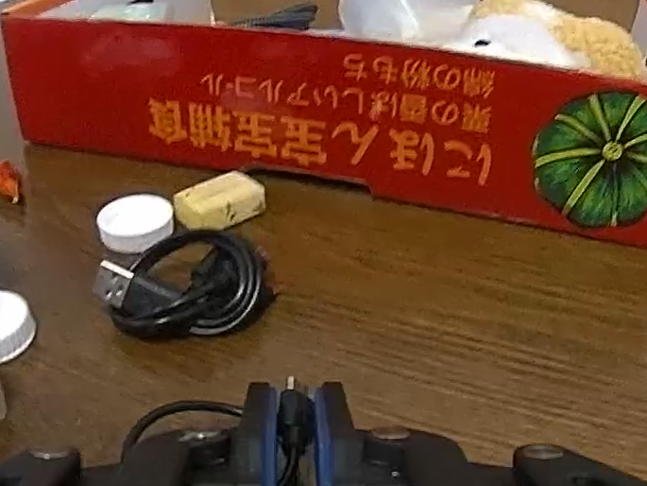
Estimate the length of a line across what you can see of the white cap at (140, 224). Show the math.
Physical size ≈ 3.1 cm
Endpoints: (97, 224), (174, 224)
Size in the image = 174 - 97 = 77 px
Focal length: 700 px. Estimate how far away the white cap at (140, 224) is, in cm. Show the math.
Distance from the camera = focal length · physical size / size in the image = 700 · 3.1 / 77 = 28.2 cm
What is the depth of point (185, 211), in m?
0.278
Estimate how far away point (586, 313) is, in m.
0.233
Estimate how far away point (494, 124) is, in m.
0.261
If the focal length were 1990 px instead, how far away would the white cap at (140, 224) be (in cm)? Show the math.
Distance from the camera = focal length · physical size / size in the image = 1990 · 3.1 / 77 = 80.1 cm
